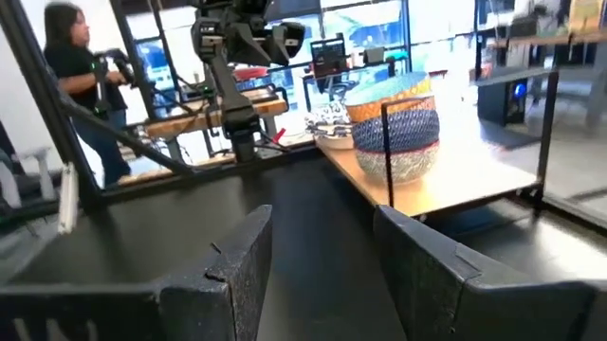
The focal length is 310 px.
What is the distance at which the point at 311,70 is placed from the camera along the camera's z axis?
3391 mm

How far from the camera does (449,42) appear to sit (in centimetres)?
358.2

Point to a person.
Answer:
(70, 57)

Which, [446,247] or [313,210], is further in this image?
[313,210]

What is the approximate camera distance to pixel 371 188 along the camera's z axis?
0.416m

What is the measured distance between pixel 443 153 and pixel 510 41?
3.393 m

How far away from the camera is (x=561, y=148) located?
2.451 m

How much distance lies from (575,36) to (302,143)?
10.245 feet

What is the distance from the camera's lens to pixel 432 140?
412mm

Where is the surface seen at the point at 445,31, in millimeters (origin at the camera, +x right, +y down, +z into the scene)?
(1685, -1611, 3545)

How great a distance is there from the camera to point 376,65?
11.465 feet

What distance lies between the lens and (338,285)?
317 mm

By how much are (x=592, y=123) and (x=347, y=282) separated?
12.332 ft

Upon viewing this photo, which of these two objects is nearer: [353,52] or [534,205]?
[534,205]

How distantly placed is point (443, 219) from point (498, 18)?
3.934m

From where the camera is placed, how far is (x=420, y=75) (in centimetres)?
40.9

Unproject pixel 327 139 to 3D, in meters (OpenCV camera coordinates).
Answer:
(0.054, -0.061, 0.610)

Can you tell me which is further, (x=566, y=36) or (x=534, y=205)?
(x=566, y=36)
